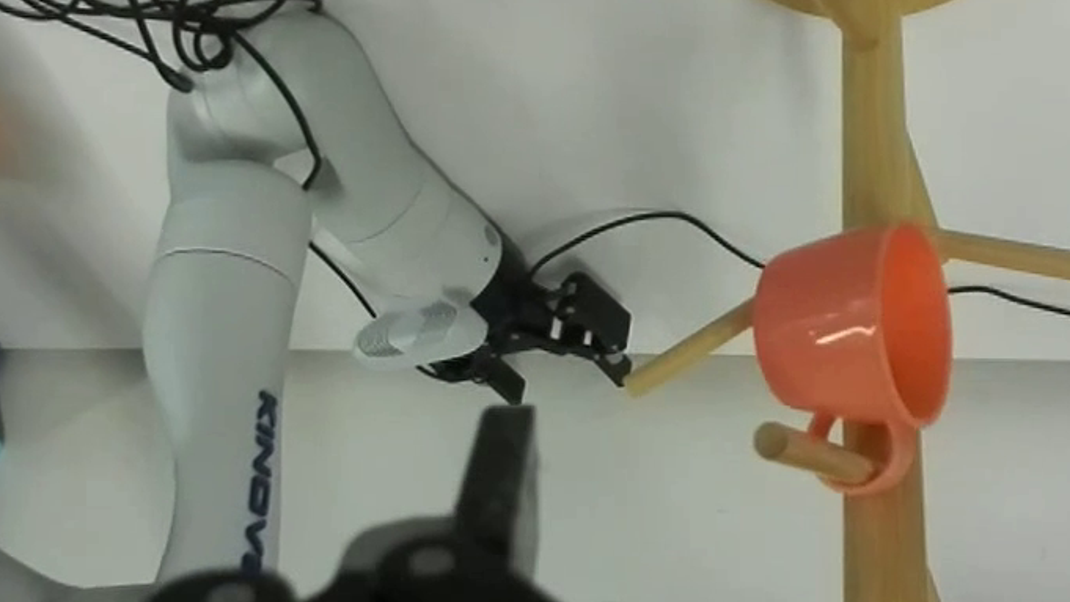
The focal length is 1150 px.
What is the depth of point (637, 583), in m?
0.762
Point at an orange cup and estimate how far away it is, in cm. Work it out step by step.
Pixel: (847, 294)
Edges: (768, 380), (951, 345)
Apparent size = √((951 − 768)² + (380 − 345)²) = 186 px
Actual size ≈ 5.1 cm
Distance from the camera = focal length × actual size ÷ apparent size = 1150 × 5.1 ÷ 186 = 31.5 cm
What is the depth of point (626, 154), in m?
0.658
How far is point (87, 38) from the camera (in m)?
0.628
